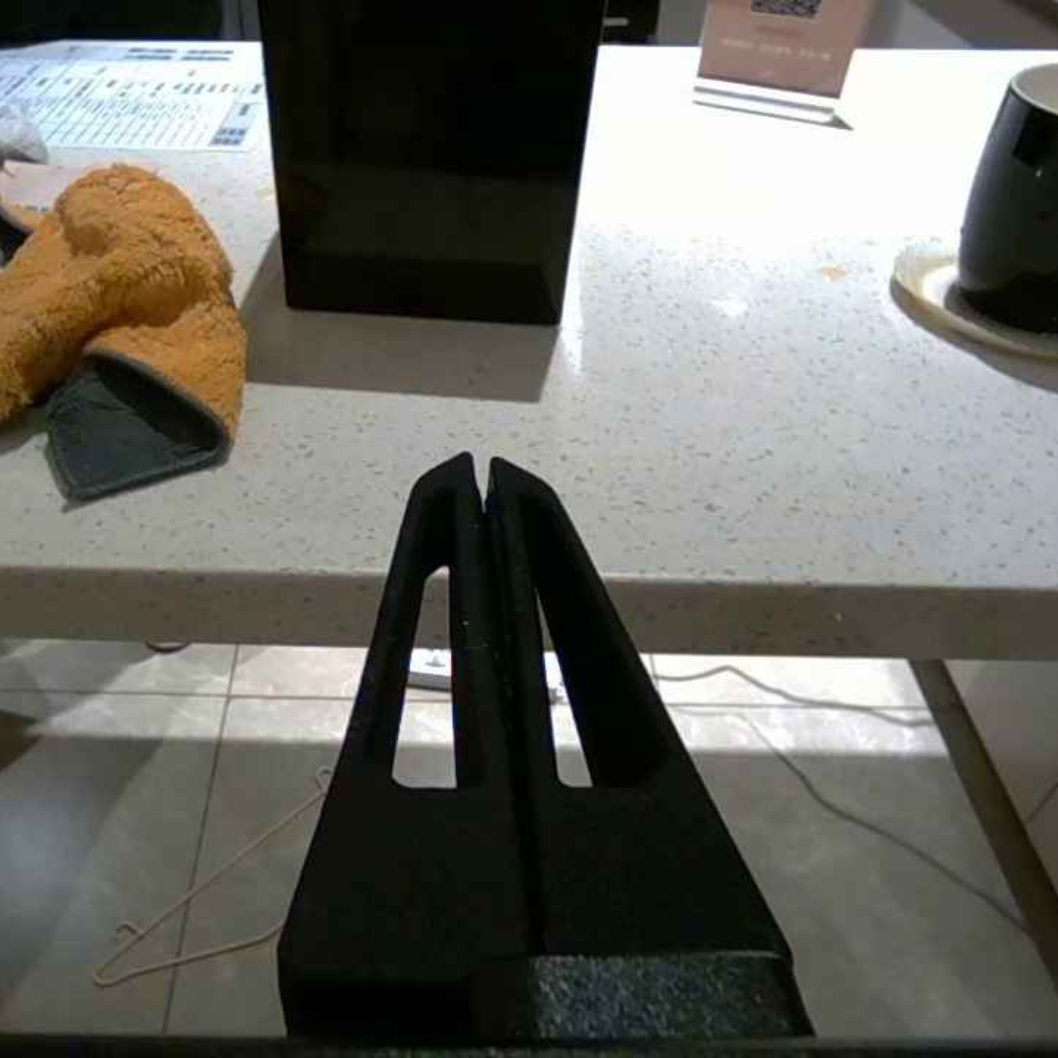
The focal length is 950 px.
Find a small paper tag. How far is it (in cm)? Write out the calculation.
Pixel: (773, 41)
Edge pixels: (701, 49), (855, 49)
Apparent span = 855 - 701 = 154 px
Physical span ≈ 10.3 cm
Distance = focal length * physical span / apparent span = 950 * 10.3 / 154 = 63.5 cm
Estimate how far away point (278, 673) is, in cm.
142.2
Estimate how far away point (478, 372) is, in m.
0.426
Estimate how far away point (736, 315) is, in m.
0.463
